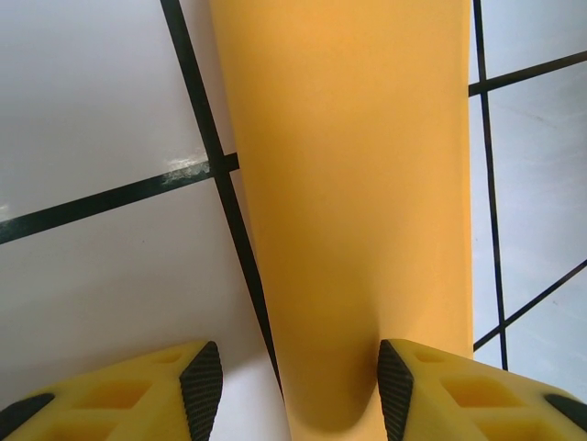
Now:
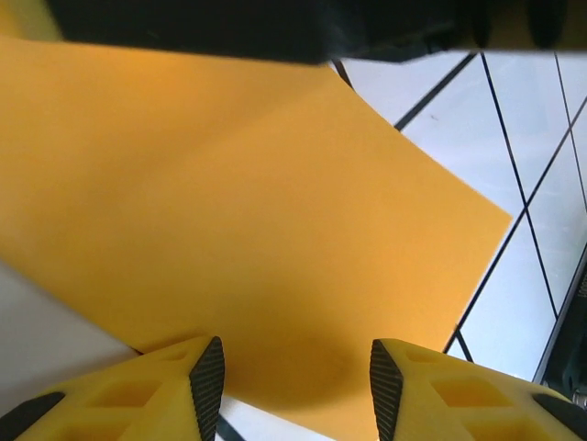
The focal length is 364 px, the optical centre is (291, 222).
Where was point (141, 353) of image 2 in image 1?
on the gripper
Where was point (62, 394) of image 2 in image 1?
on the gripper
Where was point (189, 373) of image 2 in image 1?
on the gripper
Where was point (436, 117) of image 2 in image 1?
[556, 302]
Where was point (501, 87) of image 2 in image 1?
out of view
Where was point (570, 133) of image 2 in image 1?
out of view
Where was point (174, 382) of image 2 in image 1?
on the gripper
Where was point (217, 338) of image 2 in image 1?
on the gripper
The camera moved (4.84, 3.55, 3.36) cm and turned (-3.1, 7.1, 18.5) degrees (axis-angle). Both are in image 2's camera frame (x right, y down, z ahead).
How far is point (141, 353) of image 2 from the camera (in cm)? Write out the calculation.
In image 1: it moves with the camera, so can't triangulate
Depth ≈ 8.6 cm
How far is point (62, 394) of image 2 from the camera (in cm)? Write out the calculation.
In image 1: it moves with the camera, so can't triangulate
Depth ≈ 6.3 cm
